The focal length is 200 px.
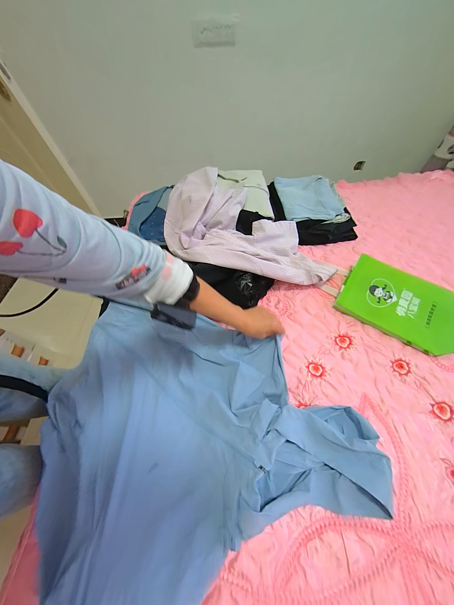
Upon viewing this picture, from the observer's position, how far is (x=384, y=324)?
558 millimetres

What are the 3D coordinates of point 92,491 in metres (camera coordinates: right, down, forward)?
(-0.236, 0.332, 0.354)

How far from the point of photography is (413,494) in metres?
0.382

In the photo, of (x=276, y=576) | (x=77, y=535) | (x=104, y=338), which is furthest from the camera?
(x=104, y=338)

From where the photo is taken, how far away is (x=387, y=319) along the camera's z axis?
55.8cm

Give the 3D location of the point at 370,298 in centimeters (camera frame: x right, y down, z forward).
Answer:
(41.5, -1.1, 58.3)

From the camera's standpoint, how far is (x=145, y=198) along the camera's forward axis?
944 millimetres

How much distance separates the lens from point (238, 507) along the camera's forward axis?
32.9cm

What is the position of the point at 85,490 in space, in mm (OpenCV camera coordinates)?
(-249, 330, 354)

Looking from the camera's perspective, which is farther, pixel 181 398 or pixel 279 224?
pixel 279 224

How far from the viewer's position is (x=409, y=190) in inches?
37.91

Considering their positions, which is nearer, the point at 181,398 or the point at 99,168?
the point at 181,398

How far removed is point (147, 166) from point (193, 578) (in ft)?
4.287

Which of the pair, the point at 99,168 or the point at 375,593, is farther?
the point at 99,168

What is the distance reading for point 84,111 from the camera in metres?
0.848

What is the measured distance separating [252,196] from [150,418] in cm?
75.4

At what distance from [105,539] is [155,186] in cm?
126.1

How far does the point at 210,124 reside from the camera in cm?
69.8

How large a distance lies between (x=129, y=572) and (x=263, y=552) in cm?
21.9

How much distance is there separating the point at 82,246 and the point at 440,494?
71.8 centimetres

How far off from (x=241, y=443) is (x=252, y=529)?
0.379 feet

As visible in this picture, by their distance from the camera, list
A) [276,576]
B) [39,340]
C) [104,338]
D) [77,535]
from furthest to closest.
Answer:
[39,340] → [104,338] → [276,576] → [77,535]

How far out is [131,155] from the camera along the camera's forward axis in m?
0.952
